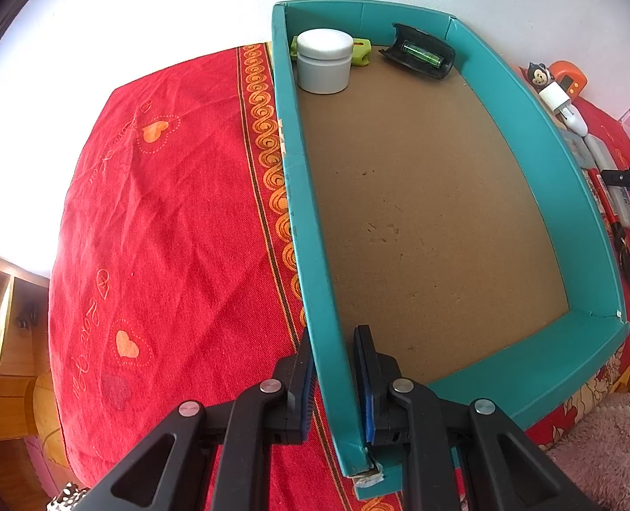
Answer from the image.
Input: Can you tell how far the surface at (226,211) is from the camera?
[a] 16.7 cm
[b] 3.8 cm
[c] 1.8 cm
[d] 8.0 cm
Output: a
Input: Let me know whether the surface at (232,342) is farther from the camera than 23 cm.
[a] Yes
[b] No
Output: b
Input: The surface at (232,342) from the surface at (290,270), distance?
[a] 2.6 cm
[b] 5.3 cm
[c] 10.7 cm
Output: b
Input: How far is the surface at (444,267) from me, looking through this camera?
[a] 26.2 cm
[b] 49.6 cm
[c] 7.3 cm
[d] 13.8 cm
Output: d
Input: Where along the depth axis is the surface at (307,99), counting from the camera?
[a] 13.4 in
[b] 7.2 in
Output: b
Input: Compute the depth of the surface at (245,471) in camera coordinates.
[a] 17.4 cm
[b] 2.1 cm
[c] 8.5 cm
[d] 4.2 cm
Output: d
